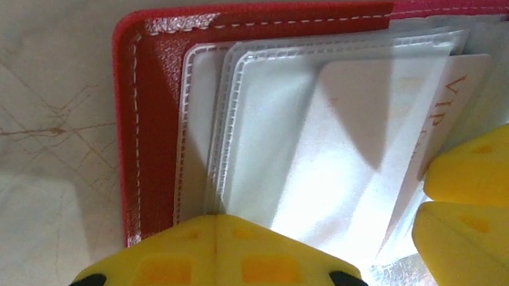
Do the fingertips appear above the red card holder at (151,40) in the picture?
no

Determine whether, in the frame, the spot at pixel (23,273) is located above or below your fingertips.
below

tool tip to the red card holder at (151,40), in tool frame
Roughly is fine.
left: 0 inches; up: 2 inches; back: 0 inches

